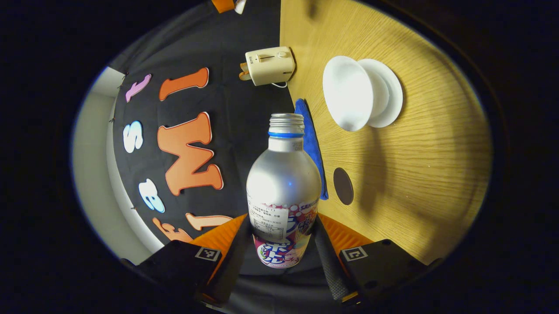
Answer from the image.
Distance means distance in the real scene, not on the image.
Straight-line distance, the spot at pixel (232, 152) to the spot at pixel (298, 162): 331 millimetres.
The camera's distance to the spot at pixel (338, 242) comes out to 80 millimetres.
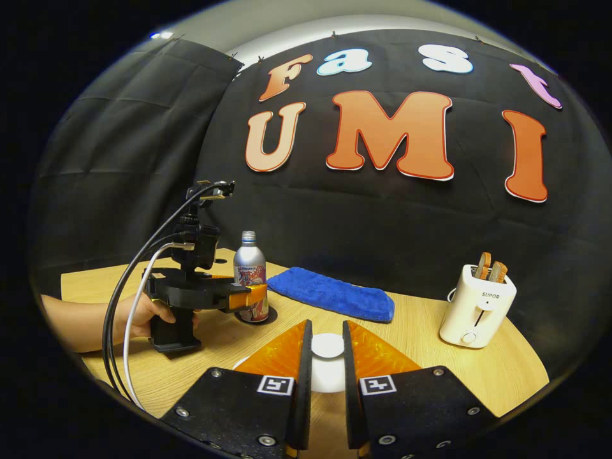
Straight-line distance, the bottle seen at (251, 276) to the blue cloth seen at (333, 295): 249 millimetres.
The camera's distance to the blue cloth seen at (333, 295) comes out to 484 millimetres.
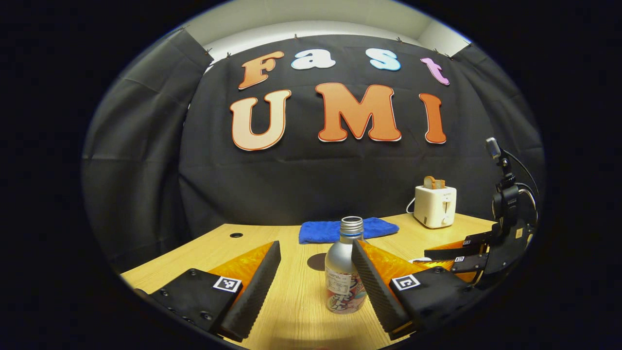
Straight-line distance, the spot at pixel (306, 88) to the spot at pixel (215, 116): 349 millimetres.
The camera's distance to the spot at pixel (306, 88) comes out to 429 millimetres.
